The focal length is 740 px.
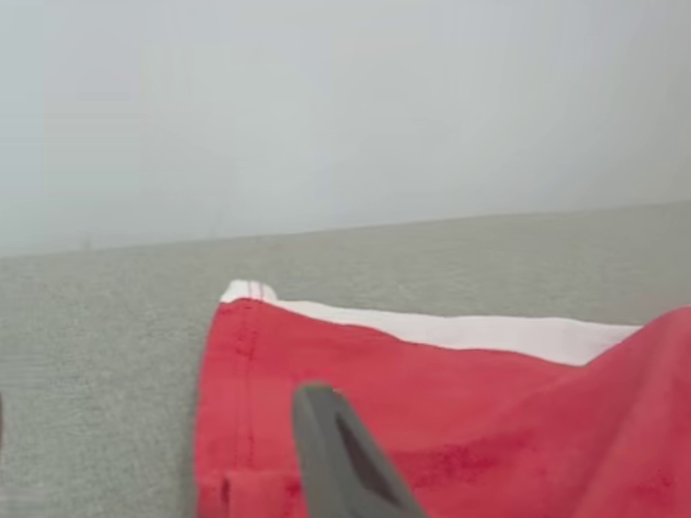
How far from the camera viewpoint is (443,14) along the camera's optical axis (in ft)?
2.02

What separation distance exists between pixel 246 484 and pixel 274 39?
44.4cm

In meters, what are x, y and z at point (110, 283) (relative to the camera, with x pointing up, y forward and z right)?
(-0.010, 0.341, -0.111)

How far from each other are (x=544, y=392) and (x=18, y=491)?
0.618ft

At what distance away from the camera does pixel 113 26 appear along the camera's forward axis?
0.49 metres

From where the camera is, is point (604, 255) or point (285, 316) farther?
point (604, 255)

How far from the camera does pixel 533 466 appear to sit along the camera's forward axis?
245 mm

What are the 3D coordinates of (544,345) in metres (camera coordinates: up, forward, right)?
(-0.038, 0.335, 0.081)

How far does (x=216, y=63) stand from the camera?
1.763 ft

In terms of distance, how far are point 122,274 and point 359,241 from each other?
0.484 ft

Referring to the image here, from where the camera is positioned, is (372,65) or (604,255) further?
(372,65)

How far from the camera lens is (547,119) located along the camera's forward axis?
0.71 m

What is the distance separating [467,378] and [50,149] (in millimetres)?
345

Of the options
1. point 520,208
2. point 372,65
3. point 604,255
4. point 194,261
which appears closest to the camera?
point 194,261

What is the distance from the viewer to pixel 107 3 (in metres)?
0.48

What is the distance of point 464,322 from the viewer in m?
0.34

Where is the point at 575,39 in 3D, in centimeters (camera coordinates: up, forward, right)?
(17.1, 68.6, 17.6)

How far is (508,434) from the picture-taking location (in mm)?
258

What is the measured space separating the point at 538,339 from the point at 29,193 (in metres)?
0.35

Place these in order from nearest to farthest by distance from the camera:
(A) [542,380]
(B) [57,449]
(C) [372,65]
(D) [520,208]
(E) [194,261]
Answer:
(B) [57,449] < (A) [542,380] < (E) [194,261] < (C) [372,65] < (D) [520,208]

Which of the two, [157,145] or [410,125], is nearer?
[157,145]

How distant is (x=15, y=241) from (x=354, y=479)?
0.48 metres

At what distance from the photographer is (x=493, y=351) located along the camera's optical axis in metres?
0.32
